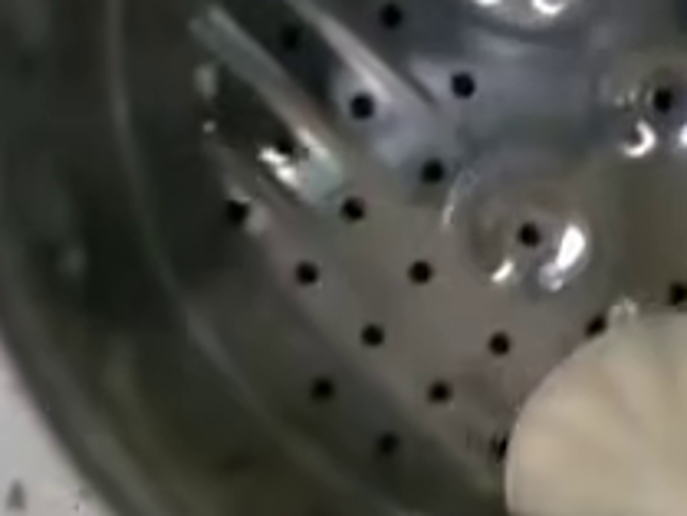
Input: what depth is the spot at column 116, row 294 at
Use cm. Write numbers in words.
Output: Twenty-nine centimetres
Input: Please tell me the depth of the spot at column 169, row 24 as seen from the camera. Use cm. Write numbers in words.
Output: Thirty centimetres
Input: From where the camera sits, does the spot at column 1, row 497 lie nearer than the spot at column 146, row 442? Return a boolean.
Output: False
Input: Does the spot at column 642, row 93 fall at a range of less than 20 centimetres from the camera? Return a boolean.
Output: False
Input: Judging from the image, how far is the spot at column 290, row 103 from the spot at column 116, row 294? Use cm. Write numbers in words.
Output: Seven centimetres
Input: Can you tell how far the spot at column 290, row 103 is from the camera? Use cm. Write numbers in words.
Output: Thirty centimetres
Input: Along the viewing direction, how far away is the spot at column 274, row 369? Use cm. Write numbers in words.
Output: Thirty-two centimetres
